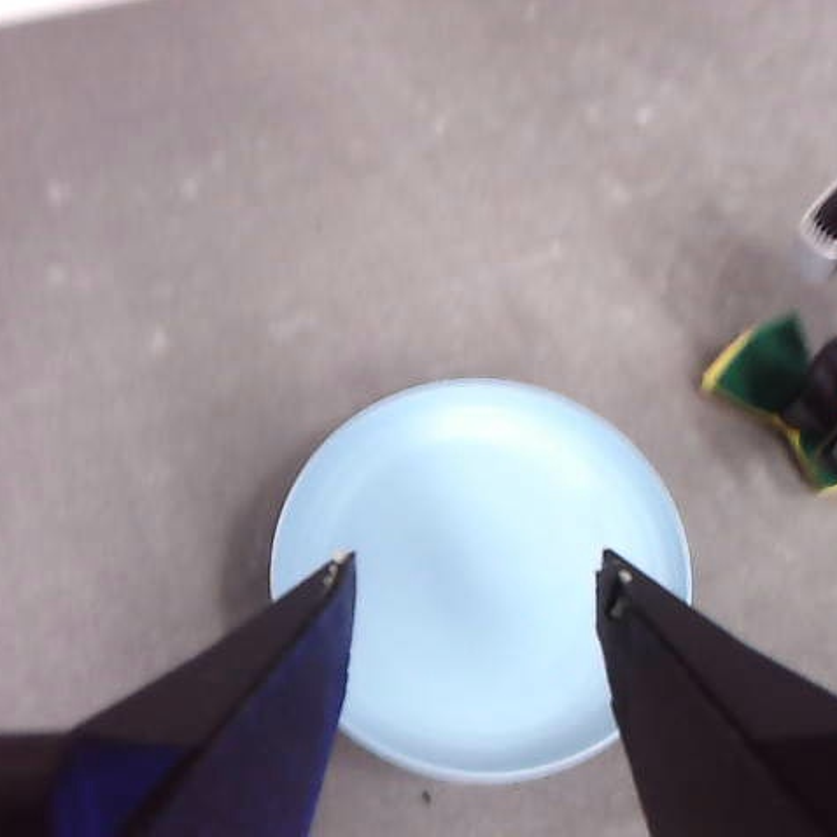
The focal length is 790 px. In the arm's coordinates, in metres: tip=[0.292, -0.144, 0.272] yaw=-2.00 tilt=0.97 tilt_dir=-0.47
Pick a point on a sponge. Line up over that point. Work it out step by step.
Sponge: pixel (757, 372)
Where the gripper would land: (441, 826)
Gap right in the picture ≈ 0.172 m
Gap up in the picture ≈ 0.225 m
Picture right, in the arm's axes = (cos(yaw), sin(yaw)) = (cos(-2.00), sin(-2.00)) = (-0.416, -0.909)
Picture up, in the arm's axes = (-sin(yaw), cos(yaw)) = (0.909, -0.416)
Move = gap right × picture right + gap up × picture up = 0.172 × (-0.416, -0.909) + 0.225 × (0.909, -0.416) = (0.133, -0.250) m
New position = tip + move = (0.292, -0.144) + (0.133, -0.250) = (0.425, -0.394) m
Length of the move = √(0.133² + (-0.250)²) = 0.283 m
Lined up before the move (within 0.02 m)? 0.283 ≥ 0.02, so no
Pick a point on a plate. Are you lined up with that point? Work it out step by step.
Plate: pixel (477, 494)
Where the gripper would land: (441, 826)
Gap right in the picture ≈ 0.015 m
Gap up in the picture ≈ 0.157 m
Picture right, in the arm's axes = (cos(yaw), sin(yaw)) = (cos(-2.00), sin(-2.00)) = (-0.416, -0.909)
Picture up, in the arm's axes = (-sin(yaw), cos(yaw)) = (0.909, -0.416)
Move = gap right × picture right + gap up × picture up = 0.015 × (-0.416, -0.909) + 0.157 × (0.909, -0.416) = (0.136, -0.079) m
New position = tip + move = (0.292, -0.144) + (0.136, -0.079) = (0.428, -0.223) m
Length of the move = √(0.136² + (-0.079)²) = 0.157 m
Lined up (within 0.02 m)? 0.157 ≥ 0.02, so no
